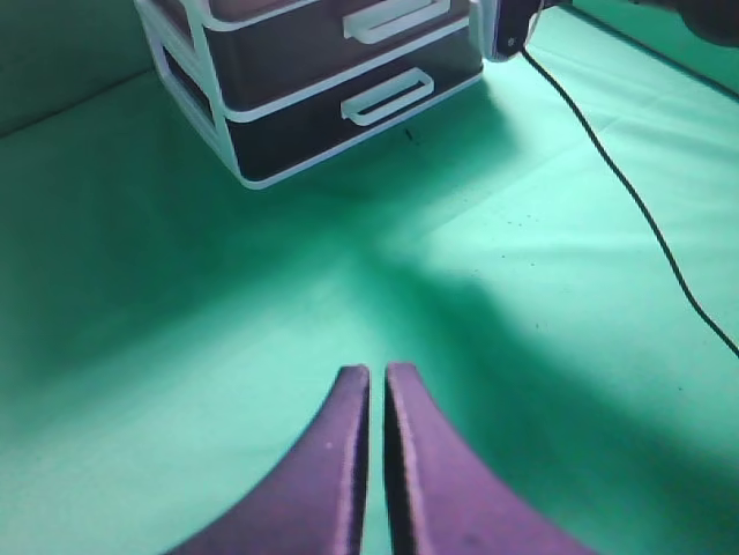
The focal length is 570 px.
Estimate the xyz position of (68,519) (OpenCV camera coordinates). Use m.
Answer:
(-0.220, 0.191, 0.418)

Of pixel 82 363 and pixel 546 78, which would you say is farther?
pixel 546 78

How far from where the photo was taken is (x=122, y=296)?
0.526 meters

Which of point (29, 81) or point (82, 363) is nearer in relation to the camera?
point (82, 363)

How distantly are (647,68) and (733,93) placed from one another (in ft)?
0.342

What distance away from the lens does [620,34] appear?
0.769 m

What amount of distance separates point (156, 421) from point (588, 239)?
0.436m

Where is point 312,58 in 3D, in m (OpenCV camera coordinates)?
(-0.053, -0.185, 0.528)

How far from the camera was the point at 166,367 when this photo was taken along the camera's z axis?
19.24 inches

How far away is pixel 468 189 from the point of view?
2.014 feet

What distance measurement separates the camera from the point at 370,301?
53.1 centimetres

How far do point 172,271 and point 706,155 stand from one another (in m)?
0.589

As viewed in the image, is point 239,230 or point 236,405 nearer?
point 236,405

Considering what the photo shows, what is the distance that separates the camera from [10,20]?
0.569 metres

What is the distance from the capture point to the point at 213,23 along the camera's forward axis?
44.7 centimetres

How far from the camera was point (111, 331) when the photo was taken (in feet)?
1.661

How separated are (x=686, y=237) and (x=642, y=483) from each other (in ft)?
0.859
